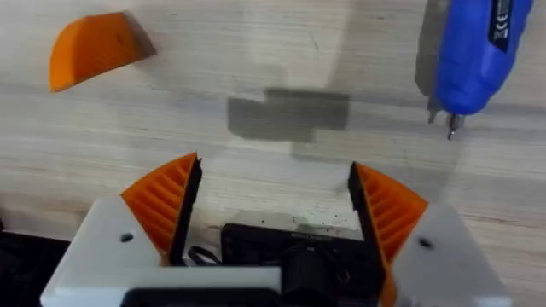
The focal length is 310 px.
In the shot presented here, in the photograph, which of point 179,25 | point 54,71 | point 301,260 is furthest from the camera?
point 301,260

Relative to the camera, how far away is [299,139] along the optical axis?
29.9cm

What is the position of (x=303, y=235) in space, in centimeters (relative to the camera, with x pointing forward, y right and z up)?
(34.9, 3.0, -9.7)

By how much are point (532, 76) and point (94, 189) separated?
441 mm

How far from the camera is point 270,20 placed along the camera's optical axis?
0.252 metres

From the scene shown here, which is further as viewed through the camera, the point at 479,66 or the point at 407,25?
the point at 407,25

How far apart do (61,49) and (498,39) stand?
28.7 cm

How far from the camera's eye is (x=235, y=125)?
300 millimetres

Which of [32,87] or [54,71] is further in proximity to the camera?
[32,87]

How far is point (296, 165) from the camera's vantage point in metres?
0.312

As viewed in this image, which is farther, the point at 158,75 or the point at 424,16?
the point at 158,75

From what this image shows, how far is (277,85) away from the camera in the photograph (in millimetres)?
276

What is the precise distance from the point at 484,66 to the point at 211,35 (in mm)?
205

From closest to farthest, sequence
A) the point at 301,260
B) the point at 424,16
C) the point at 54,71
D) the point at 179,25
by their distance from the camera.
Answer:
the point at 54,71
the point at 424,16
the point at 179,25
the point at 301,260

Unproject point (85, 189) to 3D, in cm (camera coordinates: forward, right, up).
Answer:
(36.1, -22.1, -4.7)

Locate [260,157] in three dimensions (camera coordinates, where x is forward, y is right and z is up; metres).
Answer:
(0.313, -0.016, -0.008)

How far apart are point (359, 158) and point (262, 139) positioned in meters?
0.095

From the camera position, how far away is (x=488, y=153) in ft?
0.926

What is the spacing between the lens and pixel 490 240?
0.327 meters

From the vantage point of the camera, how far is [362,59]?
0.844 feet

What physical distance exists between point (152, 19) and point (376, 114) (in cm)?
21.0

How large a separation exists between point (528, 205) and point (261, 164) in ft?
0.861

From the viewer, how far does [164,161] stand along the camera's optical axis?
329 millimetres
